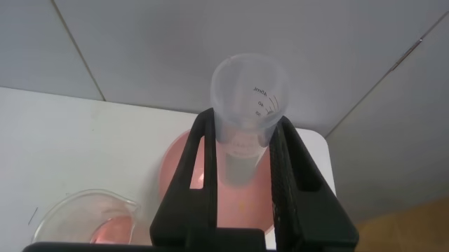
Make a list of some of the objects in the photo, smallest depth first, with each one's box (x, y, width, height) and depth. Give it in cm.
1. clear glass beaker: [32, 190, 107, 54]; 27.3 cm
2. pink bowl: [159, 131, 114, 102]; 30.3 cm

